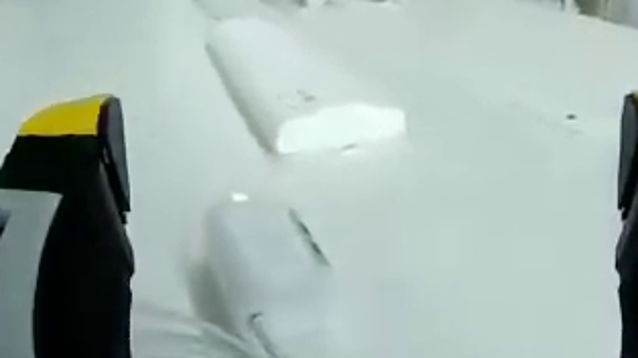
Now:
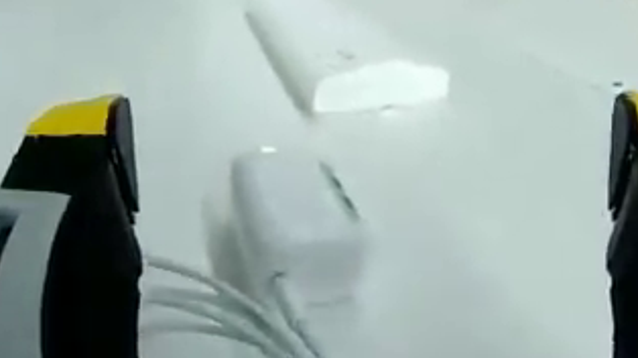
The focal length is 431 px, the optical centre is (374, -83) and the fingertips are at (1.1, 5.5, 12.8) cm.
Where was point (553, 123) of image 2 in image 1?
[510, 158]
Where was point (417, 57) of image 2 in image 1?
[376, 99]
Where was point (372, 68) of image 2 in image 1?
[333, 110]
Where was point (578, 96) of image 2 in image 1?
[535, 132]
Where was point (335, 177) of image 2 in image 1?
[303, 223]
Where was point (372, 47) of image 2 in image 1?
[332, 88]
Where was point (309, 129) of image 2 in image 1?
[273, 168]
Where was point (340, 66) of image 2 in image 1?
[301, 107]
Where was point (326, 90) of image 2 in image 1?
[288, 132]
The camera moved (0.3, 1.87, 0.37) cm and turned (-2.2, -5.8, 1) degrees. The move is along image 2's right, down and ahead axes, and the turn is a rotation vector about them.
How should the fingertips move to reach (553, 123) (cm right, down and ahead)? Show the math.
Same point in image 1: (510, 158)
Lens distortion: too large to triangulate
Depth: about 25.3 cm
Right of the camera: about 12.3 cm
Down from the camera: about 14.1 cm
From the fingertips = (right, down, depth) - fingertips = (12.3, 14.1, 25.3) - (1.1, 5.5, 12.8) = (11.2, 8.6, 12.5) cm
Is that point where the fingertips would close? no
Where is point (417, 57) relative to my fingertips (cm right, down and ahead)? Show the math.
Same point in image 1: (376, 99)
Lens distortion: too large to triangulate
Depth: about 26.8 cm
Right of the camera: about 2.8 cm
Down from the camera: about 9.1 cm
From the fingertips = (right, down, depth) - fingertips = (2.8, 9.1, 26.8) - (1.1, 5.5, 12.8) = (1.7, 3.6, 14.0) cm
Is that point where the fingertips would close? no
